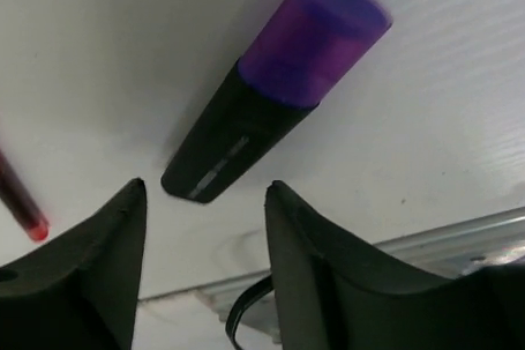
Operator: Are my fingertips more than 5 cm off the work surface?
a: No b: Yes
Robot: a
